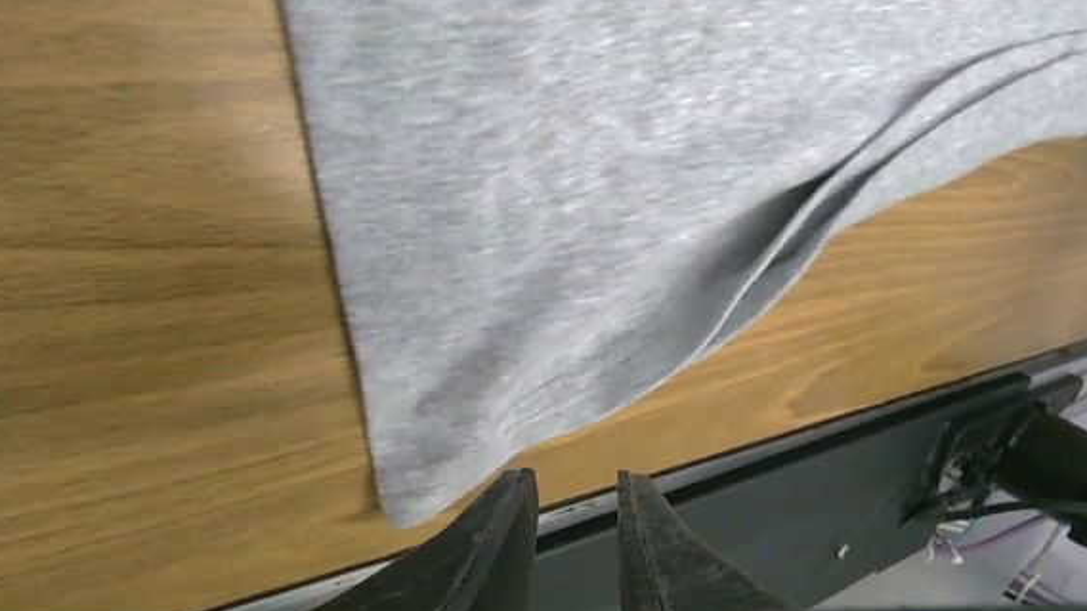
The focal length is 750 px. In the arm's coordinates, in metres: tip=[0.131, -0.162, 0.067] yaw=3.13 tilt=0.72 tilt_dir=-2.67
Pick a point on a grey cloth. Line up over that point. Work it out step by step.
Grey cloth: at (589, 142)
Going straight down, the gripper lands at: (436, 363)
Offset right in the image ≈ 0.046 m
Offset up in the image ≈ 0.049 m
Image right, in the arm's axes = (cos(yaw), sin(yaw)) = (cos(3.13), sin(3.13)) = (-1.000, 0.012)
Image up, in the arm's axes = (-sin(yaw), cos(yaw)) = (-0.012, -1.000)
Move = offset right * image right + offset up * image up = 0.046 * (-1.000, 0.012) + 0.049 * (-0.012, -1.000) = (-0.047, -0.048) m
Target = tip + move = (0.131, -0.162) + (-0.047, -0.048) = (0.084, -0.210) m
Distance to move = sqrt((-0.047)^2 + (-0.048)^2) = 0.067 m
Lined up to begin with (within 0.02 m)? 0.067 >= 0.02, so no
